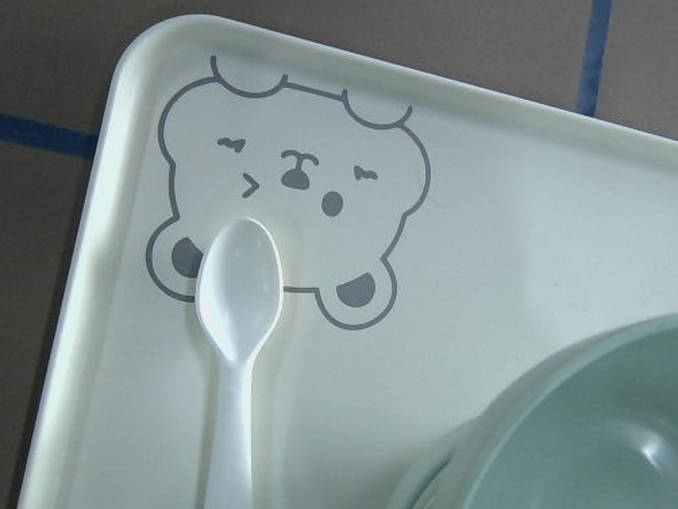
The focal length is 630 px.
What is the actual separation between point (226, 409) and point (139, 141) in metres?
0.109

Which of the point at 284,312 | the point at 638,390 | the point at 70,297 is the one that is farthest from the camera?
the point at 284,312

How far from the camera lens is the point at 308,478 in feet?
0.847

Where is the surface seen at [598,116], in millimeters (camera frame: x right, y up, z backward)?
(121, 64, -286)

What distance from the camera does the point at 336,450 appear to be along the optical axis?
26.1 centimetres

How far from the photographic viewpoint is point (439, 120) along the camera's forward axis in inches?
10.64

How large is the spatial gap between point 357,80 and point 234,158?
0.201ft

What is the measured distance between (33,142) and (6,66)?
0.098 ft

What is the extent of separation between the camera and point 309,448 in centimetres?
25.9

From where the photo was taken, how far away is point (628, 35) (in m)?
0.288

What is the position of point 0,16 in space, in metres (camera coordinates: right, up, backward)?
(-0.127, 0.090, -0.242)

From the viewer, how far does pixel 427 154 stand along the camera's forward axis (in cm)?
26.9

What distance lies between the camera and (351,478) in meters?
0.261

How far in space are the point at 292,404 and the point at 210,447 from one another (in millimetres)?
36

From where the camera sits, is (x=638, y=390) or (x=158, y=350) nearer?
(x=638, y=390)

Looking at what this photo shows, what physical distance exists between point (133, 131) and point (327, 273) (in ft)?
0.308

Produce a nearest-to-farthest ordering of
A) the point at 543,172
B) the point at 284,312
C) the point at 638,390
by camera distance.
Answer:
the point at 638,390, the point at 284,312, the point at 543,172

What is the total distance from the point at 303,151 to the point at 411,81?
0.056m

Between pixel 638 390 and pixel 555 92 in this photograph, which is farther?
pixel 555 92

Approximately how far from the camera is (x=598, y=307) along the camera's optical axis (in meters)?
0.283

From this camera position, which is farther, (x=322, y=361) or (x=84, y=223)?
(x=322, y=361)

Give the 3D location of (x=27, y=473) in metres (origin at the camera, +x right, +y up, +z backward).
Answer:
(-0.112, -0.079, -0.233)

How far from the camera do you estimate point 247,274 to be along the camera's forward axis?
0.816 feet
